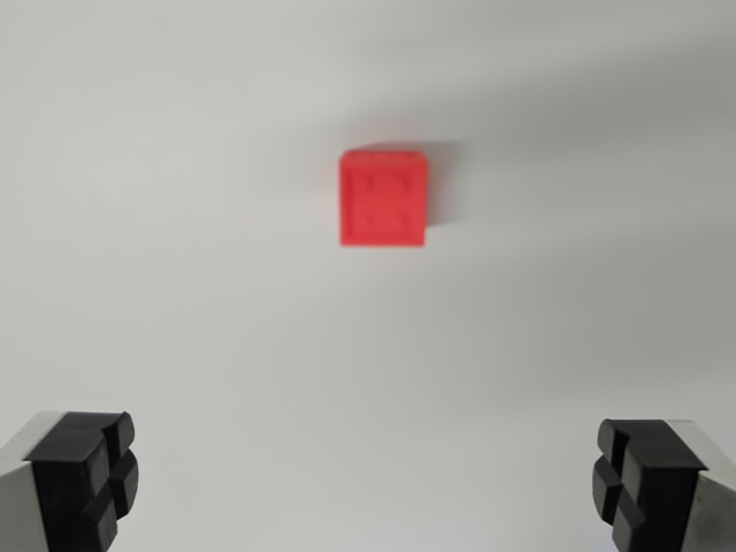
Q: How far off is the surface at 351,43 from whoever took this picture in cm?
A: Approximately 37.8 cm.
Q: Could you estimate how far the surface at 495,153 is from the camera in cm?
A: Roughly 39.6 cm.
Q: quick q: the surface at 653,192 under 50 cm from the cam? Reply YES or NO.
A: YES
Q: depth of the surface at 679,393
I need it in cm.
A: 44.6 cm or so.
